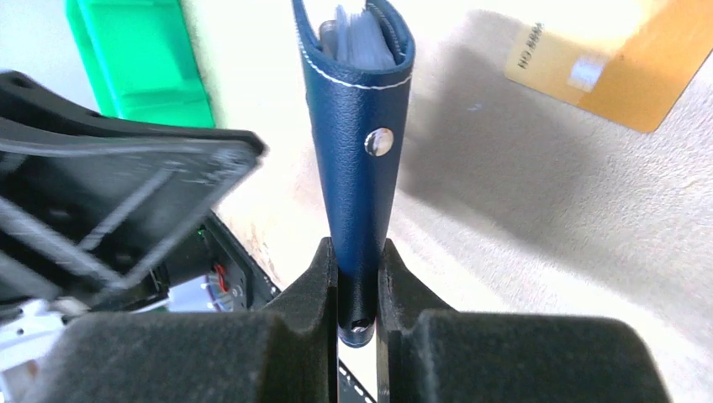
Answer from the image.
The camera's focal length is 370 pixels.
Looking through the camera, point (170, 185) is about 15.4 centimeters away.
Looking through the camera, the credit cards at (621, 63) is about 11.1 centimeters away.
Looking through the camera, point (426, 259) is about 19.8 centimeters away.
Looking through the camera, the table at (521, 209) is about 14.9 centimeters away.
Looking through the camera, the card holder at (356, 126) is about 7.5 centimeters away.
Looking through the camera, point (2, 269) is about 14.2 centimeters away.
